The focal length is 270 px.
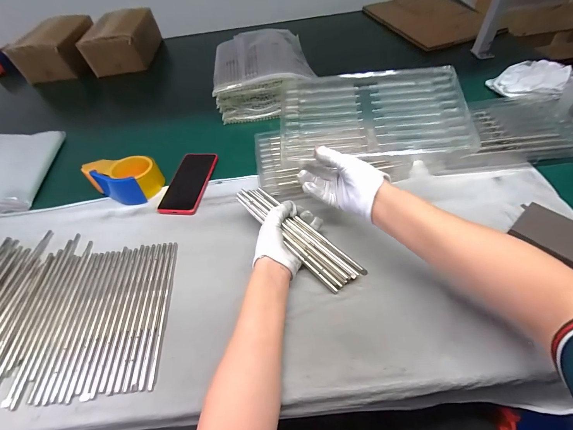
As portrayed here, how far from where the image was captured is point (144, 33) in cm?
85.7

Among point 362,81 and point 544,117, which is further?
point 544,117

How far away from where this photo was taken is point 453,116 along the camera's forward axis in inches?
15.97

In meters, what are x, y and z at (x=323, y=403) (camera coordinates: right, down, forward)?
(0.044, 0.227, 0.325)

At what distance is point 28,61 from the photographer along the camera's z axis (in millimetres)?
816

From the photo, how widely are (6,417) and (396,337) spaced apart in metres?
0.490

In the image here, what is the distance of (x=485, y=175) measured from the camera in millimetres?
488

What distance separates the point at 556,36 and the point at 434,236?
1880mm

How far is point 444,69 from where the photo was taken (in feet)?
1.418

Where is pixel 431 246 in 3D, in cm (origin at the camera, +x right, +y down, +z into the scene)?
(16.7, 3.6, 31.1)

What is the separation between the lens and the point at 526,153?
48.0 cm

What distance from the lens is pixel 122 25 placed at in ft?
2.734

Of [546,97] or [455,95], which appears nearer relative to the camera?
[455,95]

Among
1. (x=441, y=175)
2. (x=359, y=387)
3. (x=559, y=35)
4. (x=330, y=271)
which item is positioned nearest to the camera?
(x=359, y=387)

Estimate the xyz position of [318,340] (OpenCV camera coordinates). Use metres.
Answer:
(0.041, 0.163, 0.351)

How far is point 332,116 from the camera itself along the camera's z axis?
1.437ft

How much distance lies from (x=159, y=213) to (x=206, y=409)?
13.72 inches

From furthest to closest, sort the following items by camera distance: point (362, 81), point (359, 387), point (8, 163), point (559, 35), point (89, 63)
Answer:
point (559, 35), point (89, 63), point (8, 163), point (362, 81), point (359, 387)

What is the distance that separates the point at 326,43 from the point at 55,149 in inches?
37.81

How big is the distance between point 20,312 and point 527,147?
87.4 centimetres

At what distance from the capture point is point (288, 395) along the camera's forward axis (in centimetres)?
31.6

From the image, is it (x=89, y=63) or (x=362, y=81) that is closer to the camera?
(x=362, y=81)

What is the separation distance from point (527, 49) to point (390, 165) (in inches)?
67.05
